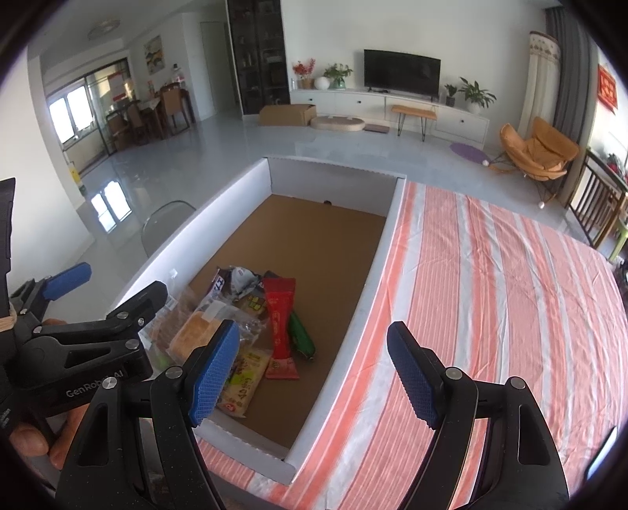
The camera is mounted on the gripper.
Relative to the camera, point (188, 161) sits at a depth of 89.4 in.
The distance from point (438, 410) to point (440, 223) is 19.0 in.
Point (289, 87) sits 96.5 in from the camera.
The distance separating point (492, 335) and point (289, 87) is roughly 124.8 in.
